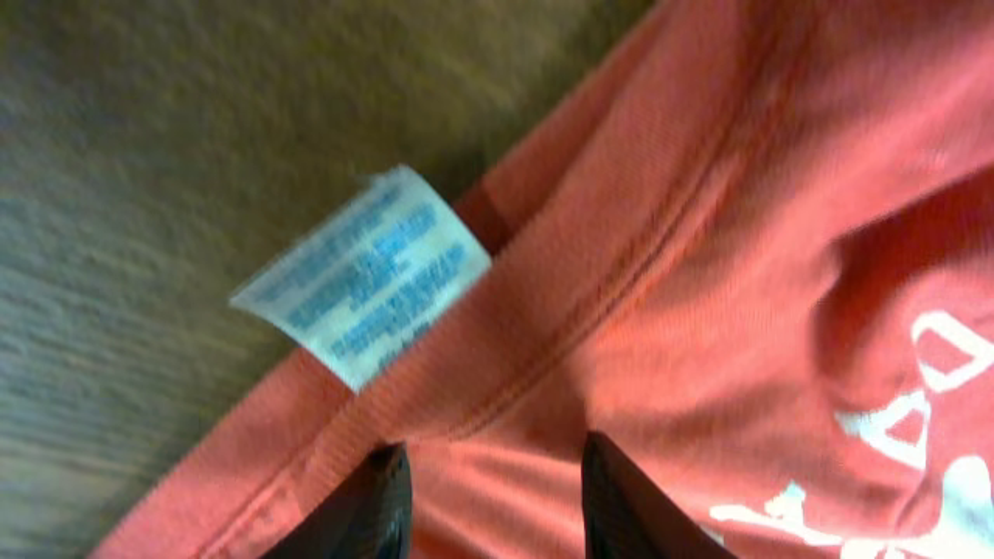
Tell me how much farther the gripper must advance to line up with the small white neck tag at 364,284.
0.7 cm.
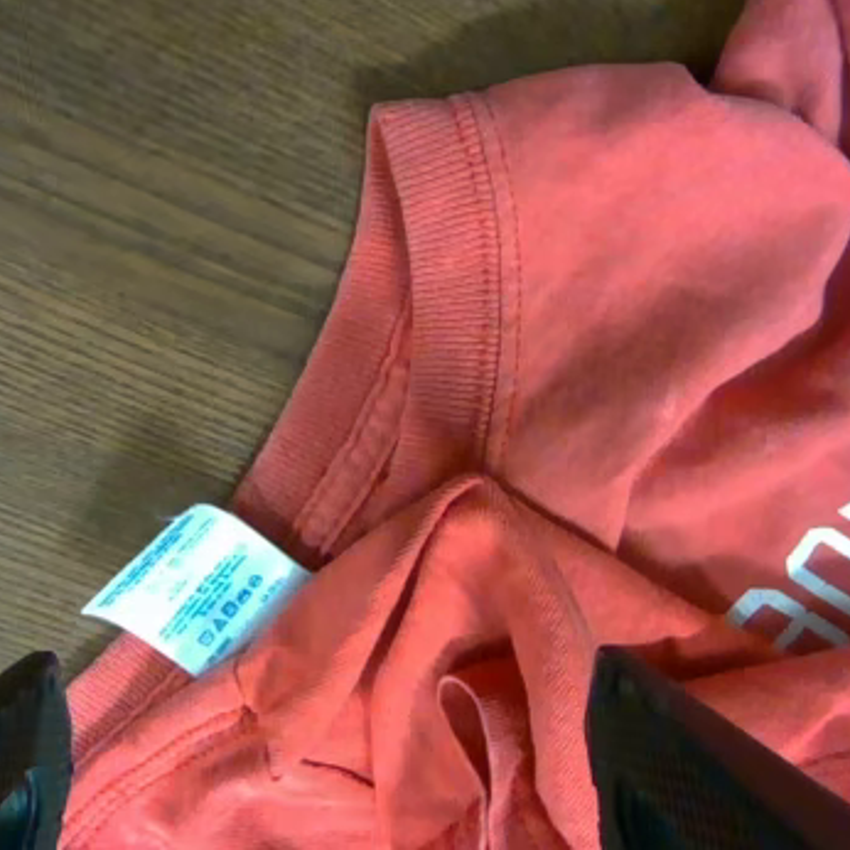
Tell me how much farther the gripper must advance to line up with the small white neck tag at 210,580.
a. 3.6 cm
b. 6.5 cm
b. 6.5 cm
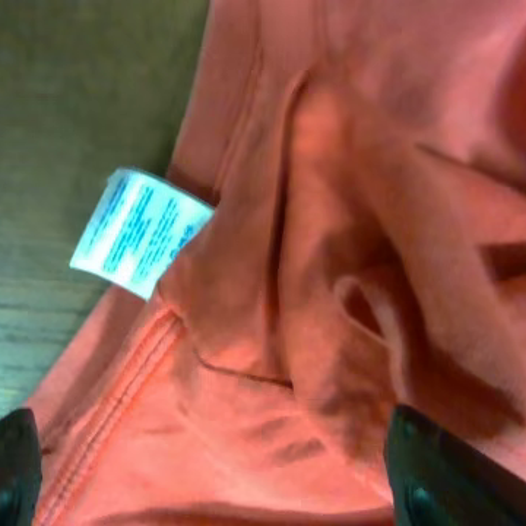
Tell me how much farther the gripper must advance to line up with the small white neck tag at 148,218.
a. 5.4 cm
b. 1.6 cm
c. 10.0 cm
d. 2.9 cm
a. 5.4 cm
